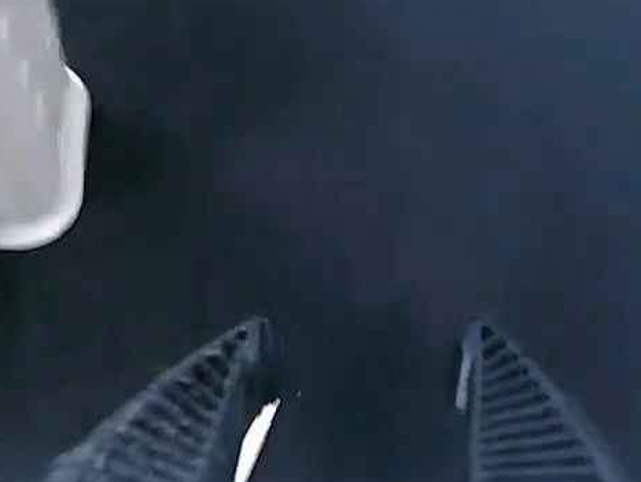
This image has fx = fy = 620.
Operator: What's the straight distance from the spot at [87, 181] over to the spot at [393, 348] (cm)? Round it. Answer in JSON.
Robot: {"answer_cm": 11}
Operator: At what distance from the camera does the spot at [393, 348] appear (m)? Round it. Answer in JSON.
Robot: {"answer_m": 0.19}
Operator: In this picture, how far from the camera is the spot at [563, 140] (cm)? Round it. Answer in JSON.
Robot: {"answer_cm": 23}
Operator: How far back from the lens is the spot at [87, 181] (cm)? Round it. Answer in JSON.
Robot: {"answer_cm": 20}
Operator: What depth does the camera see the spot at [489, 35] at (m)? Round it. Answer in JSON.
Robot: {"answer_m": 0.25}
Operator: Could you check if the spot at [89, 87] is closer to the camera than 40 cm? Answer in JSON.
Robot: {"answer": true}
